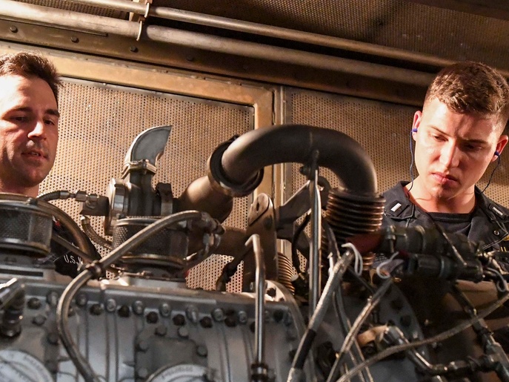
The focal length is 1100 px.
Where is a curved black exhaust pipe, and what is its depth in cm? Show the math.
Location: (275, 150)
Edge pixels: (176, 199), (363, 148)
Size in the image = √((363 - 176)² + (199 - 148)²) = 194 px
True size ≈ 26.6 cm
Depth = focal length · true size / size in the image = 1100 · 26.6 / 194 = 150.8 cm
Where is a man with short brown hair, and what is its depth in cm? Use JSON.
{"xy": [462, 164], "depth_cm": 218.7}
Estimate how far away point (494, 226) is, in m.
2.226
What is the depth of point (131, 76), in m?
2.418
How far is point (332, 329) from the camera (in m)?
1.512
